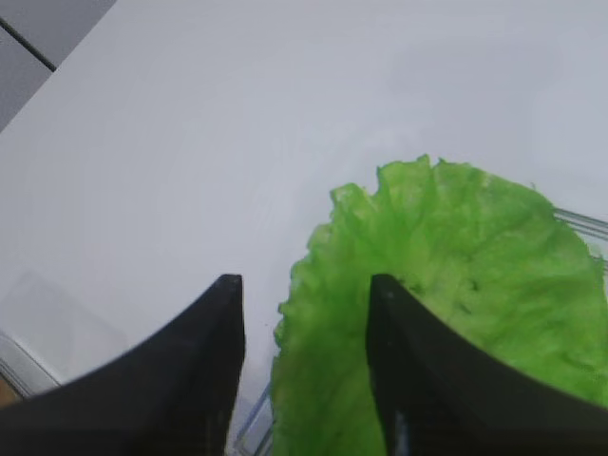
[INFO] gap fingertips the lettuce located at [471, 239]: 6 cm
